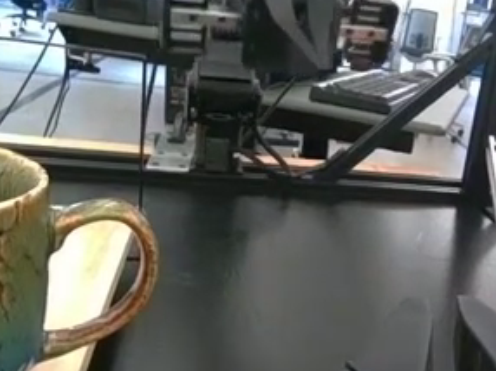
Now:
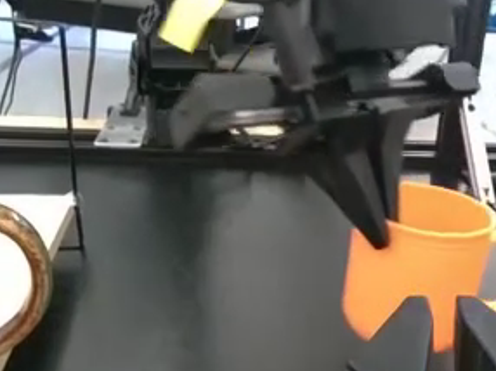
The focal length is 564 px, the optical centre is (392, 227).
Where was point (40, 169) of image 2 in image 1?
[91, 187]
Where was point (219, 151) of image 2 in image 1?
[260, 179]
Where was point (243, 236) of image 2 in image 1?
[287, 256]
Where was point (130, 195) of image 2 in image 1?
[173, 216]
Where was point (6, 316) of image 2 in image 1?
[94, 309]
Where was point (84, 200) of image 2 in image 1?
hidden
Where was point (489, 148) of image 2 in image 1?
out of view
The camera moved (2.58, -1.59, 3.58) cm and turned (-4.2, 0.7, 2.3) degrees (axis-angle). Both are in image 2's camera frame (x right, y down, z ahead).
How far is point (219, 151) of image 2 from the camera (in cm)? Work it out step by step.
In image 1: (260, 179)
Lens distortion: small
Without the rotation = (260, 179) rotated by (4.2, -0.7, -2.3) degrees = (249, 142)
Disparity in x = 249 − 219 = 30 px
Pixels from centre = 249 − 392 = -143 px
Depth = (focal length × move right − pixels from centre × move ahead) / disparity = (564 × 2.58 − (-143) × 3.58) / 30 = (1455.12 − (-511.94)) / 30 = 1967.06 / 30 = 65.6 cm
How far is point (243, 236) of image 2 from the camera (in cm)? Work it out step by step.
In image 1: (287, 256)
Lens distortion: small
Without the rotation = (287, 256) rotated by (4.2, -0.7, -2.3) degrees = (280, 219)
Disparity in x = 280 − 243 = 37 px
Pixels from centre = 280 − 392 = -112 px
Depth = (focal length × move right − pixels from centre × move ahead) / disparity = (564 × 2.58 − (-112) × 3.58) / 37 = (1455.12 − (-400.96)) / 37 = 1856.08 / 37 = 50.2 cm
